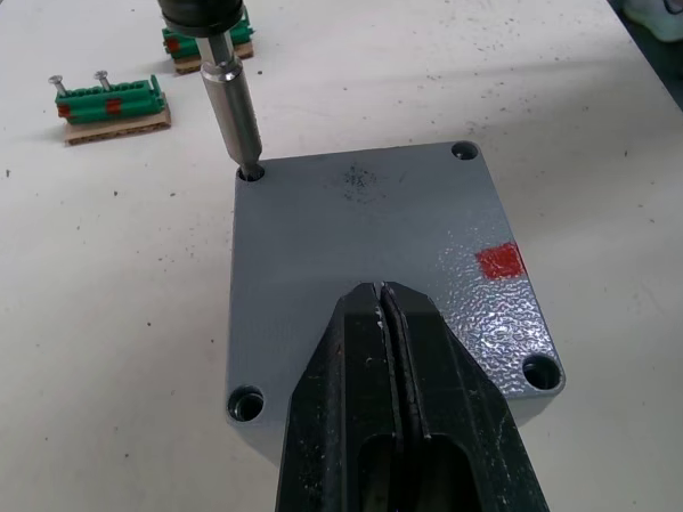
Q: What's the distance from my viewpoint to the spot at (151, 461)? Answer in inches.
A: 5.3in
Q: The spot at (447, 359) nearer to the lens than the flat grey plastic lid located at (371, 257)? (yes/no)
A: yes
Q: So how far is the spot at (358, 200) from the flat grey plastic lid located at (371, 257)? Answer in inches.
A: 0.7in
Q: Tell me how far into the scene the spot at (162, 218) sits, measured from the camera. Answer in inches.
A: 7.4in
Q: Compute the depth of the spot at (197, 509) in camera coordinates. Answer in inches.
A: 5.0in
Q: Tell me: the spot at (341, 149) or the spot at (358, 200), which is nearer the camera?
A: the spot at (358, 200)
Q: What depth does the camera see the spot at (133, 208) at? Answer in inches.
A: 7.5in
Q: How far does the spot at (197, 509) sit from the spot at (133, 208)? Answer in inches.
A: 4.8in
